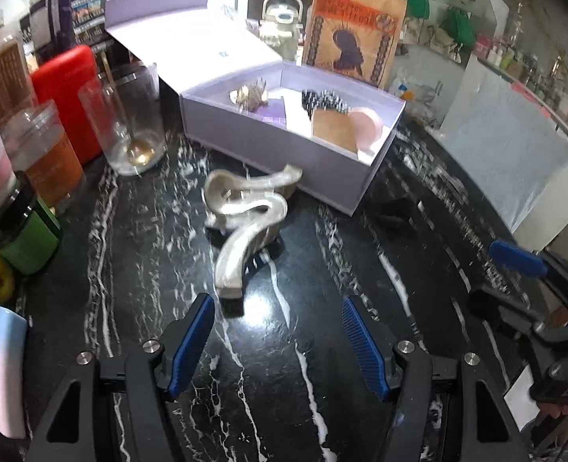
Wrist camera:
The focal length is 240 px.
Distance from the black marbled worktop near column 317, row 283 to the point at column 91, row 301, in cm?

That's roughly 18.1 centimetres.

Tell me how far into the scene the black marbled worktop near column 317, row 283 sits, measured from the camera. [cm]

About 17.8 centimetres from the camera.

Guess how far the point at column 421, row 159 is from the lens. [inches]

I'd estimate 12.2 inches.

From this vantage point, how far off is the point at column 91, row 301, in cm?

About 14.2 centimetres from the camera.

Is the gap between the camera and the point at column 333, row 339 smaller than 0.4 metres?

Yes.

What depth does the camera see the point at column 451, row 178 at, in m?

Its depth is about 0.295 metres.

